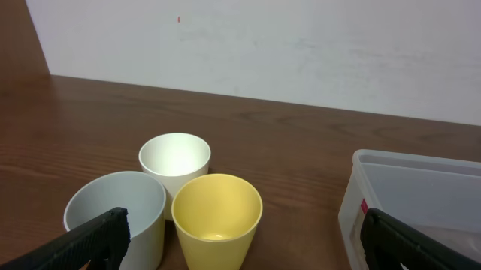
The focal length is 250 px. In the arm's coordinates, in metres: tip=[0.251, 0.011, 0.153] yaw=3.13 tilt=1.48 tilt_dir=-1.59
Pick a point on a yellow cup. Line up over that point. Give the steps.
Yellow cup: at (218, 202)
Where the gripper would land: below the image
Offset right in the image: about -0.013 m
Offset up in the image: about 0.115 m
Image right, in the arm's axes = (cos(yaw), sin(yaw)) = (cos(3.13), sin(3.13)) = (-1.000, 0.012)
Image up, in the arm's axes = (-sin(yaw), cos(yaw)) = (-0.012, -1.000)
Move = offset right * image right + offset up * image up = -0.013 * (-1.000, 0.012) + 0.115 * (-0.012, -1.000) = (0.012, -0.115) m
New position = tip + move = (0.251, 0.011) + (0.012, -0.115) = (0.263, -0.104) m
Length of the move = sqrt(0.012^2 + (-0.115)^2) = 0.116 m
Lined up before the move (within 0.02 m)? 0.116 >= 0.02, so no
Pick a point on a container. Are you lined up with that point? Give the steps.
Container: at (422, 187)
Where the gripper would land: below the image
Offset right in the image: about 0.232 m
Offset up in the image: about 0.157 m
Image right, in the arm's axes = (cos(yaw), sin(yaw)) = (cos(3.13), sin(3.13)) = (-1.000, 0.012)
Image up, in the arm's axes = (-sin(yaw), cos(yaw)) = (-0.012, -1.000)
Move = offset right * image right + offset up * image up = 0.232 * (-1.000, 0.012) + 0.157 * (-0.012, -1.000) = (-0.234, -0.154) m
New position = tip + move = (0.251, 0.011) + (-0.234, -0.154) = (0.017, -0.143) m
Length of the move = sqrt((-0.234)^2 + (-0.154)^2) = 0.280 m
Lined up (within 0.02 m)? 0.280 >= 0.02, so no
